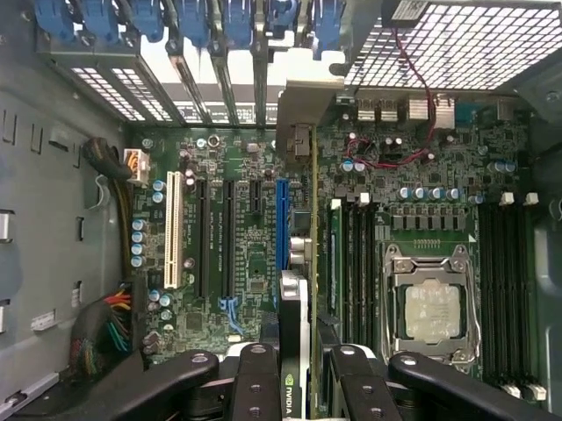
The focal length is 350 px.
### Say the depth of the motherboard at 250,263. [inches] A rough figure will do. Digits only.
11

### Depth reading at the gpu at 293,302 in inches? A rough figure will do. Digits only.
5

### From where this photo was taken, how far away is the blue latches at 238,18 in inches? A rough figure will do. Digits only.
6

